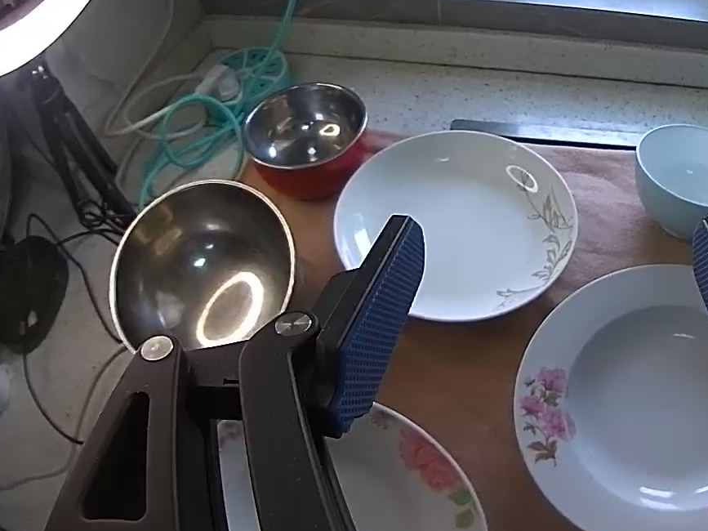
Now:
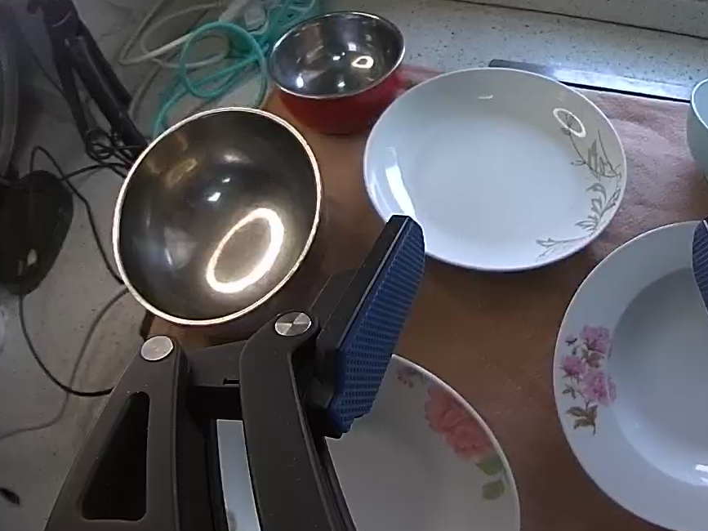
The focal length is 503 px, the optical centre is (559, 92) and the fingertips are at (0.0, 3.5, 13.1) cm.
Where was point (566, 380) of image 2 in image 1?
[526, 418]
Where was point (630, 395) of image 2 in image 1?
[589, 430]
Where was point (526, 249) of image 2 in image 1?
[486, 300]
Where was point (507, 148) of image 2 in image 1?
[465, 206]
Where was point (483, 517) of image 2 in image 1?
out of view
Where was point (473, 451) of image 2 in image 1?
[444, 485]
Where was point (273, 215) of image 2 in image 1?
[253, 278]
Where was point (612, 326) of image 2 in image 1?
[567, 367]
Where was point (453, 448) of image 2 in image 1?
[426, 482]
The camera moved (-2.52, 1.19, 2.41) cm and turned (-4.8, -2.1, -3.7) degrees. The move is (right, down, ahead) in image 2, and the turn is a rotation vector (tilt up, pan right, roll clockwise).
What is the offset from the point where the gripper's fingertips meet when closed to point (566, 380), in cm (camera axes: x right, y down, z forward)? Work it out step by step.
In image 1: (526, 418)
Lens distortion: too large to triangulate
Estimated depth ≈ 23.6 cm
Right of the camera ≈ 0.4 cm
Down from the camera ≈ 15.3 cm
Offset = (right, down, depth) - fingertips = (0.4, 15.3, 23.6) - (0.0, 3.5, 13.1) = (0.4, 11.8, 10.5) cm
Between the fingers? no
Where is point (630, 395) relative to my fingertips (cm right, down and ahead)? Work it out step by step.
In image 1: (589, 430)
Lens distortion: too large to triangulate
Estimated depth ≈ 24.2 cm
Right of the camera ≈ 4.0 cm
Down from the camera ≈ 17.0 cm
Offset = (right, down, depth) - fingertips = (4.0, 17.0, 24.2) - (0.0, 3.5, 13.1) = (4.0, 13.5, 11.1) cm
Between the fingers? no
